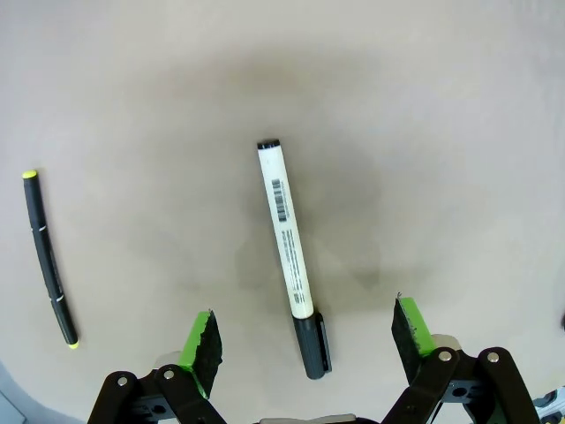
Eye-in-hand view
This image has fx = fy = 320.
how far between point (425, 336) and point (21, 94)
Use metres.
0.233 metres.
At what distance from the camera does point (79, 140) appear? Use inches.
5.5 inches.
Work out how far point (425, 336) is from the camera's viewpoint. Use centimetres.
10.2 centimetres.
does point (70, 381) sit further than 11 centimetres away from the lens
Yes.
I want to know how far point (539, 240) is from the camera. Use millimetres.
143 millimetres.
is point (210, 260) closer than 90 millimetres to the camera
No.
